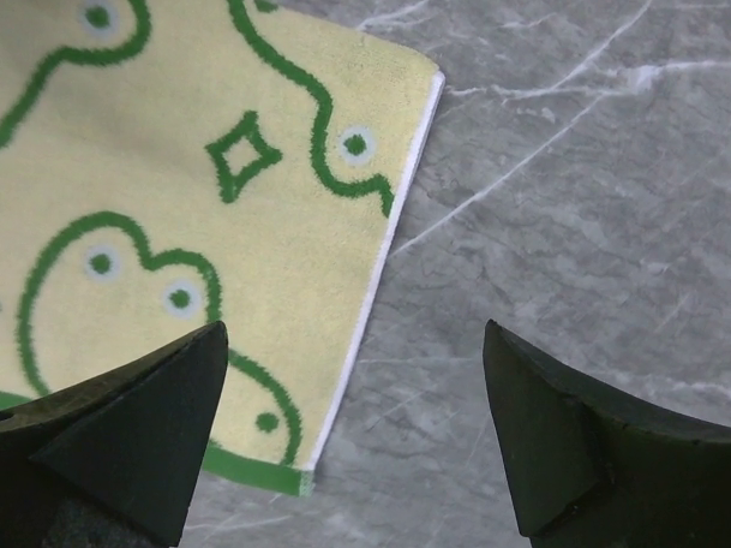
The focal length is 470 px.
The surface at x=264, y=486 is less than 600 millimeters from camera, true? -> yep
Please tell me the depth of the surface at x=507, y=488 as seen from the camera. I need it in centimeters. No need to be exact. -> 28 centimeters
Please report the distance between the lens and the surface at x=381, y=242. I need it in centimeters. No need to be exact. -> 25 centimeters
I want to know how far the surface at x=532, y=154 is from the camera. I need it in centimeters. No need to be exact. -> 25 centimeters
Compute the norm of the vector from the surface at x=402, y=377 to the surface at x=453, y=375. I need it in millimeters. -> 29 millimeters
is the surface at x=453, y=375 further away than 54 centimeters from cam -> nope
